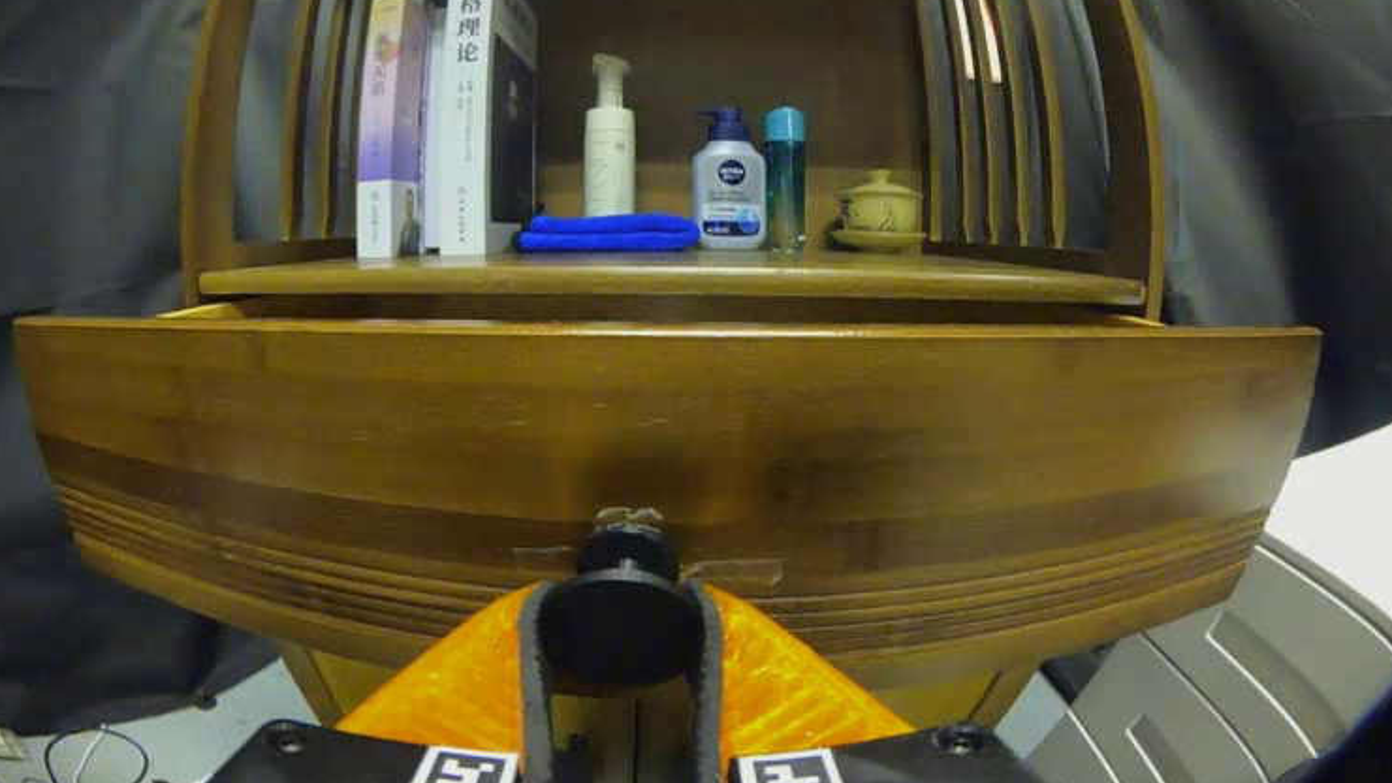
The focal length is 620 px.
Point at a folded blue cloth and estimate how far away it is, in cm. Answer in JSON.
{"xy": [606, 239], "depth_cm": 45.8}
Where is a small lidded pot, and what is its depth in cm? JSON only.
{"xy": [877, 206], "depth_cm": 50.9}
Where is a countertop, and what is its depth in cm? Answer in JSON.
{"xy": [922, 283], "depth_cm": 26.7}
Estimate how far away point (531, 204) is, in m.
0.560
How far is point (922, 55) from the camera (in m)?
0.543
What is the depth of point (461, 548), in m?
0.164
